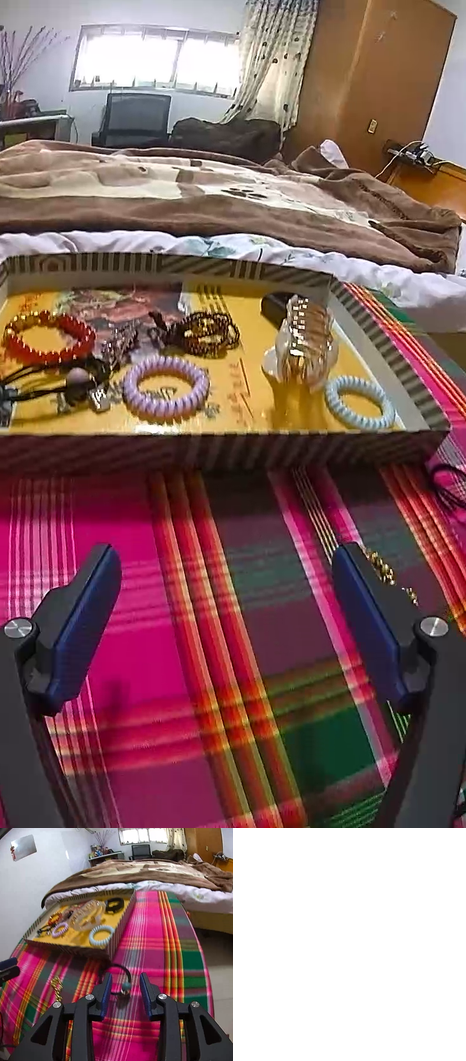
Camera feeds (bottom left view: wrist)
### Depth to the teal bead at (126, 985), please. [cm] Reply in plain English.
The camera is separated from the teal bead at (126, 985) by 13.4 cm.

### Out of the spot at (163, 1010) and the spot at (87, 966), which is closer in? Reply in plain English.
Weighing the spot at (163, 1010) against the spot at (87, 966) for camera distance, the nearer is the spot at (163, 1010).

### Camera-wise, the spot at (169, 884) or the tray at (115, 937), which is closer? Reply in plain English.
From the camera's viewpoint, the closer of the spot at (169, 884) and the tray at (115, 937) is the tray at (115, 937).

